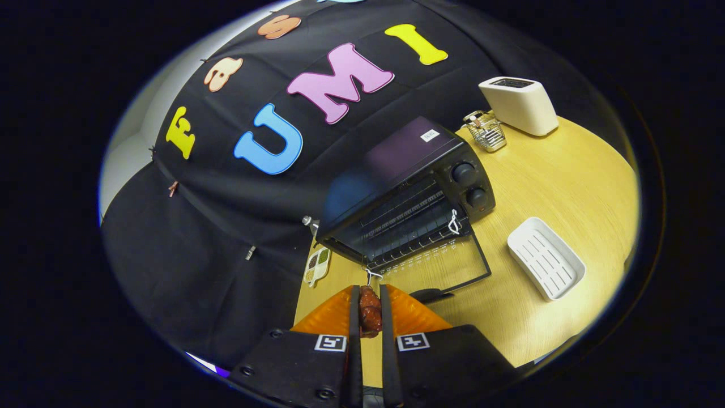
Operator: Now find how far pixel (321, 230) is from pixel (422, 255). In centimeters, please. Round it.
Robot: ~22 cm
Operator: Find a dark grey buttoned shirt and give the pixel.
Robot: Dark grey buttoned shirt not visible
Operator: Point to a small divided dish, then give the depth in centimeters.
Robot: (317, 264), 66 cm
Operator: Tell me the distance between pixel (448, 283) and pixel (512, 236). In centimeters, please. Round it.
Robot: ~15 cm
